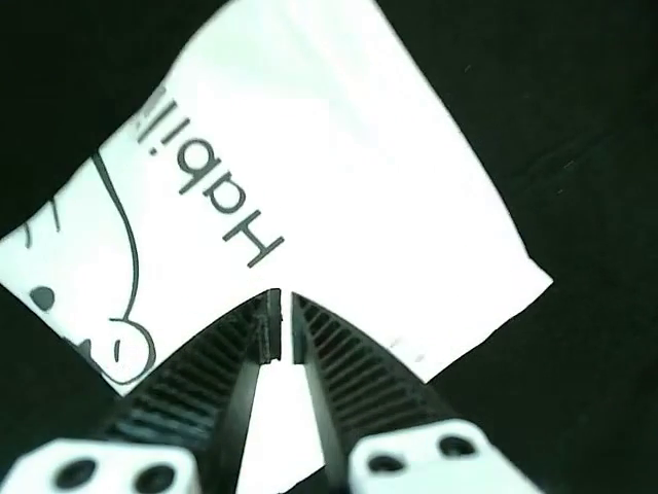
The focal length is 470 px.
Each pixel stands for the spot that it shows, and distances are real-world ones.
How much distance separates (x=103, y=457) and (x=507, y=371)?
176 millimetres

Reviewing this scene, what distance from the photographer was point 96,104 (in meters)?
0.181

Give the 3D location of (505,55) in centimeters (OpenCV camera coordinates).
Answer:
(7.0, -6.9, 17.5)

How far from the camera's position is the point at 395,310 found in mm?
198

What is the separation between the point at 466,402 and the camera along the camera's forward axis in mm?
208

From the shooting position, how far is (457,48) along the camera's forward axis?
175mm

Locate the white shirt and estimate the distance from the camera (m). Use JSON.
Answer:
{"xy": [339, 175], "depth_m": 0.186}

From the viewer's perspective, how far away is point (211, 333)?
4.44 inches

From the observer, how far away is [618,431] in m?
0.210

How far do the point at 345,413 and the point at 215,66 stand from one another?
5.50 inches

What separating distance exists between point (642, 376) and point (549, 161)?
0.105m

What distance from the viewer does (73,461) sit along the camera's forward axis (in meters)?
0.072

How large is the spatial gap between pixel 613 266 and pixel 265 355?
153 millimetres

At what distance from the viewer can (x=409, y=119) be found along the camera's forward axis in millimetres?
181

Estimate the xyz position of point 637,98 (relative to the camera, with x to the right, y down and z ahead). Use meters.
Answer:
(0.121, -0.054, 0.177)
